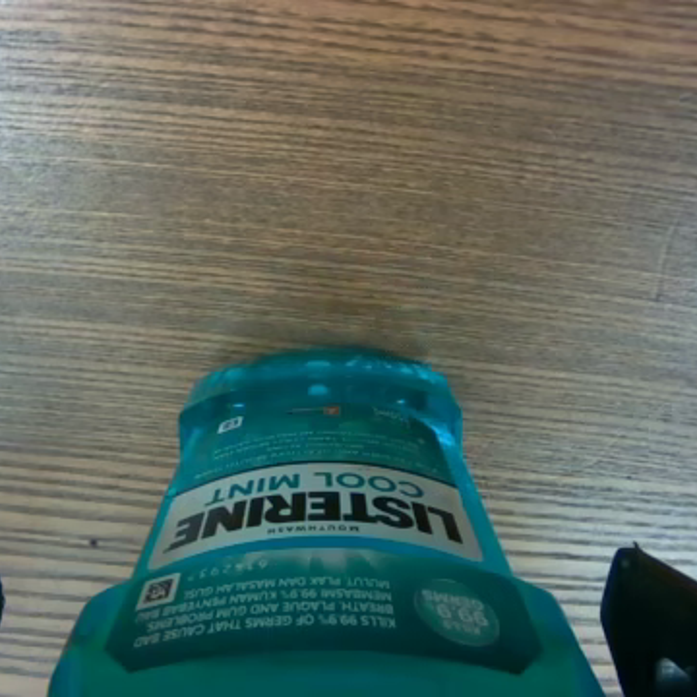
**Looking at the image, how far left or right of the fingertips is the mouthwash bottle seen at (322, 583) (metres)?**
0.003 to the right

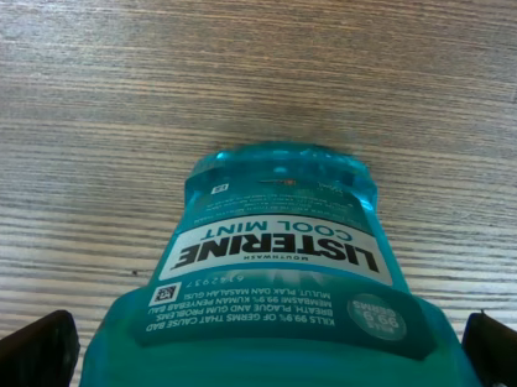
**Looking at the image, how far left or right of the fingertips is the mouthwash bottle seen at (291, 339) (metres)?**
0.004 to the right

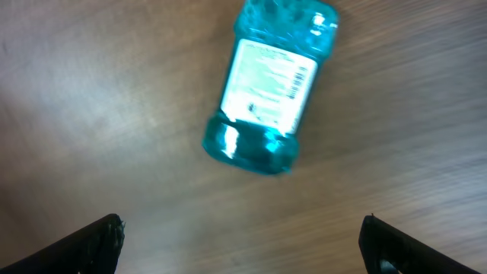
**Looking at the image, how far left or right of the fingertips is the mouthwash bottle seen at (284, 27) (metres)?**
0.029 to the right

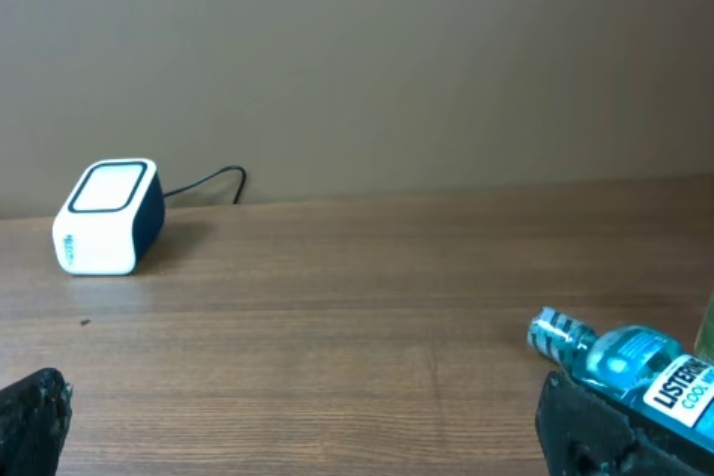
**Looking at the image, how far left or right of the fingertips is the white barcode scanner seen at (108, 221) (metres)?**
0.197 to the left

